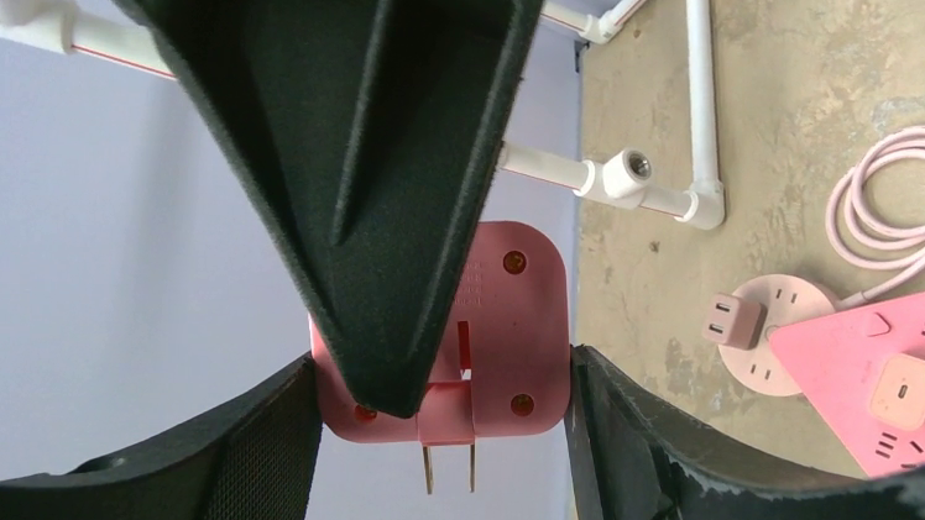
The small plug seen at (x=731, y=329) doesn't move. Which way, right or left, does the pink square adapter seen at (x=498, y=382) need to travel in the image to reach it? Right
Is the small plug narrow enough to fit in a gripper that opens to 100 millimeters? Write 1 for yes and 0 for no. 1
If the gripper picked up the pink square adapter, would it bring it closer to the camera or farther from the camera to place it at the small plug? Farther
